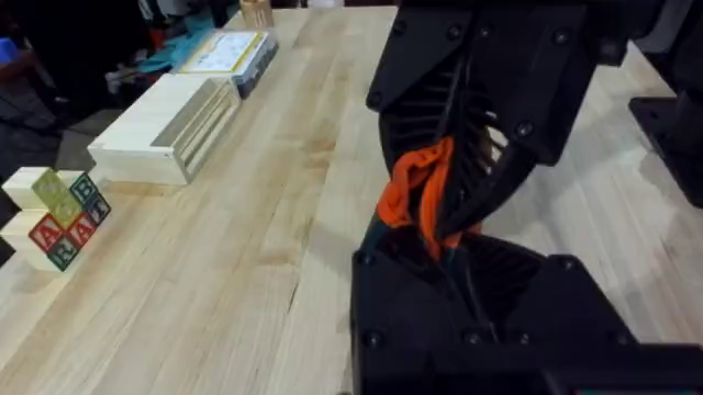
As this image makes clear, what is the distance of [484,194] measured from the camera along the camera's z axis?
0.17m

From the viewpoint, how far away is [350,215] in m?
0.43

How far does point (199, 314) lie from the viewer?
14.15 inches

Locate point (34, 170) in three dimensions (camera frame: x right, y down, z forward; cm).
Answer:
(-30.1, -3.0, 38.3)

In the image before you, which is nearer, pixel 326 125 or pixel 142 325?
pixel 142 325

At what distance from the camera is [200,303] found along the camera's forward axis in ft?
1.20

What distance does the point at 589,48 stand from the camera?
0.15m

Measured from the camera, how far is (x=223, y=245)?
0.41 meters

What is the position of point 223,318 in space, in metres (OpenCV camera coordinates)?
(-0.111, 0.103, 0.354)

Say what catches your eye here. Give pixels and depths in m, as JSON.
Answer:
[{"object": "pale wooden box", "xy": [165, 126], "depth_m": 0.491}]

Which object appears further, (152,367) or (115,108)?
(115,108)

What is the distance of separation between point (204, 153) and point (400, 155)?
0.39 metres

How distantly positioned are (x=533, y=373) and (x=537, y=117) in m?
0.09

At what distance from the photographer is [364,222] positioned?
0.42 metres

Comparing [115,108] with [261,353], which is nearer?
[261,353]

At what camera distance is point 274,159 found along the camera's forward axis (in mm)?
511

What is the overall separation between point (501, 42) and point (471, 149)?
0.04 metres

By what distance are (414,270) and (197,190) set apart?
382mm
